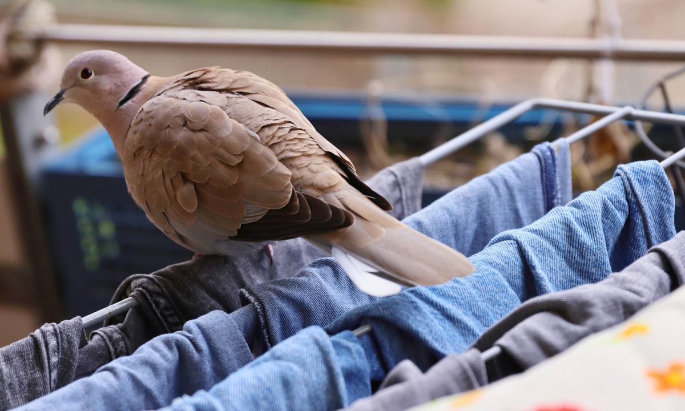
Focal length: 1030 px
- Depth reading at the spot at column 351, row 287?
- 59.8 cm.
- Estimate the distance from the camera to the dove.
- 64.4 cm.
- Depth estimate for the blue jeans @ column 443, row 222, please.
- 63.4 cm.
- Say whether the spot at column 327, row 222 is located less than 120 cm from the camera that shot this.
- Yep.
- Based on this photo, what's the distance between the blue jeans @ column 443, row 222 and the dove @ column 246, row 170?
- 12.7 cm.
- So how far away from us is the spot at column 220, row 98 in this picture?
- 67.1 cm.
